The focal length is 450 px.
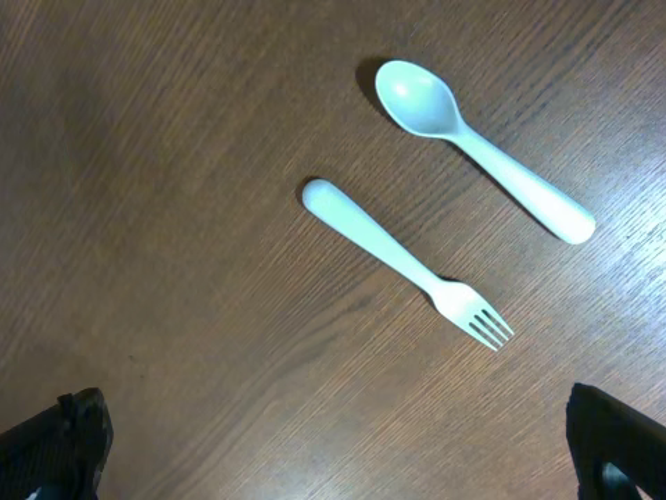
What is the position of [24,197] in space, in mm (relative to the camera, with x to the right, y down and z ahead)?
(-215, -36, 307)

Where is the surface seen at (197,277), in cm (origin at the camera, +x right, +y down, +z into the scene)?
(-9.4, 1.9, 31.2)

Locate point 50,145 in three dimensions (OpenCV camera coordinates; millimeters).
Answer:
(-189, -70, 295)

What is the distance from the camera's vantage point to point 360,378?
0.323 m

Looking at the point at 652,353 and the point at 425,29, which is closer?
the point at 425,29

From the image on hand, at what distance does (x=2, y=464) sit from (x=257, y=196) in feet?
0.778

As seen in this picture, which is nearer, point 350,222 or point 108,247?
point 350,222

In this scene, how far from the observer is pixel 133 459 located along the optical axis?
36.1 centimetres

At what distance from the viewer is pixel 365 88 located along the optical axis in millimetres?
269

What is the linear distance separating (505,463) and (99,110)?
375 mm

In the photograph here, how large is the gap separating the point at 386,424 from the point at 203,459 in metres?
0.149

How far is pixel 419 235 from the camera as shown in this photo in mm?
291

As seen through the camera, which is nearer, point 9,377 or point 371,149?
point 371,149

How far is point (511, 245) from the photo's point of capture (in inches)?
11.32

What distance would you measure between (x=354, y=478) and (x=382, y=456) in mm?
30

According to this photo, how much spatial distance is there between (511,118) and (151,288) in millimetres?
261

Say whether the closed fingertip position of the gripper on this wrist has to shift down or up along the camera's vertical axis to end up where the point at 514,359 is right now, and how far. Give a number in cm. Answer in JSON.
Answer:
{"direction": "down", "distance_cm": 4.0}

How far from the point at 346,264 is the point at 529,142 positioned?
0.135m

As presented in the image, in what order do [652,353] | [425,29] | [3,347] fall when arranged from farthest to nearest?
[3,347]
[652,353]
[425,29]

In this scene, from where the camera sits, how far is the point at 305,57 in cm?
26.7

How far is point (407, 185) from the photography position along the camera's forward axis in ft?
0.927

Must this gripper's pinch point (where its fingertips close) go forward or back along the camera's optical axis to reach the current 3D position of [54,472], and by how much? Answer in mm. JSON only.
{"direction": "back", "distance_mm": 17}

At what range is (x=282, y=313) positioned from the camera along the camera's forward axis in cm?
31.4

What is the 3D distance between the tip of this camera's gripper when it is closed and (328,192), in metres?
0.199

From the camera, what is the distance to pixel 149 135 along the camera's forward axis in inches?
11.34

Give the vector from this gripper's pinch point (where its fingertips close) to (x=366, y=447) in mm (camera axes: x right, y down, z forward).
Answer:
(27, 114, 244)

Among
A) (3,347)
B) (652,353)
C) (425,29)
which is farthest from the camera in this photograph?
(3,347)
